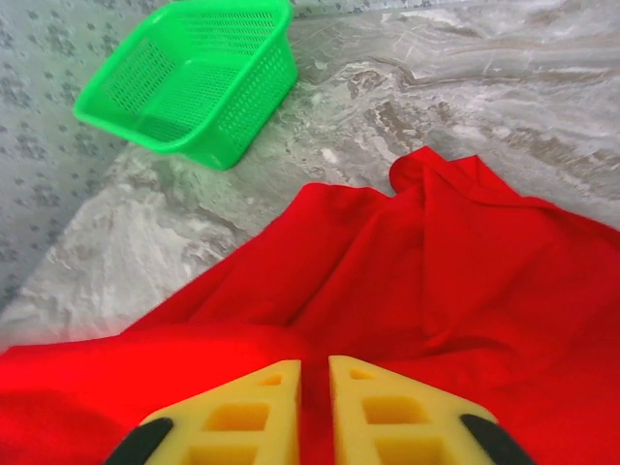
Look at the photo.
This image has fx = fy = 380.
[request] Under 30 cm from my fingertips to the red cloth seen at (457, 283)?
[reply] yes
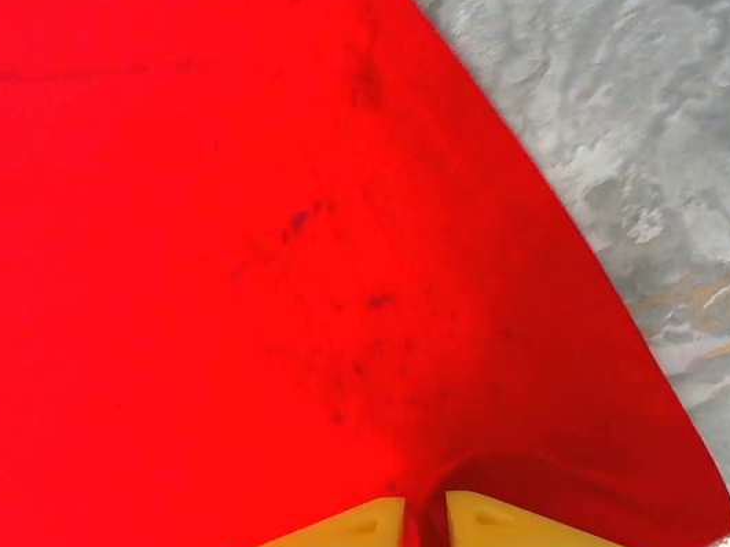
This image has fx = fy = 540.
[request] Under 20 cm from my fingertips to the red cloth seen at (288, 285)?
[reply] yes
